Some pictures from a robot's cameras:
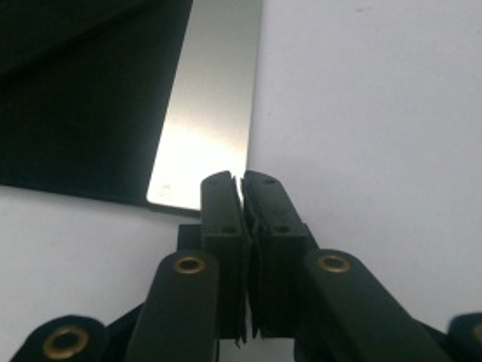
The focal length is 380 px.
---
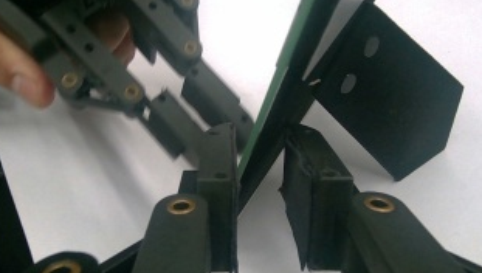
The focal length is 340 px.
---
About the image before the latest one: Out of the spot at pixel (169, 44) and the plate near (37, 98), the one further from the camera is the spot at pixel (169, 44).
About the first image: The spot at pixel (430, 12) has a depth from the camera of 18cm.
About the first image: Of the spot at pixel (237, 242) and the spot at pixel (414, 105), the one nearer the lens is the spot at pixel (237, 242).
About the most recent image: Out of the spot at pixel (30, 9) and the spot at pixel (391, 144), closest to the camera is the spot at pixel (30, 9).
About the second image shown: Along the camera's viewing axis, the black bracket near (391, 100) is 18cm out.
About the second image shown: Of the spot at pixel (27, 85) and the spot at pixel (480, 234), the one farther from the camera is the spot at pixel (480, 234).
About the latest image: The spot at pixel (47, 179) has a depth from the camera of 21cm.
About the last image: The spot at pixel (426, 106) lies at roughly 18cm from the camera.
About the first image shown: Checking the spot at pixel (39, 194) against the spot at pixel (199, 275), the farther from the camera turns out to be the spot at pixel (39, 194).
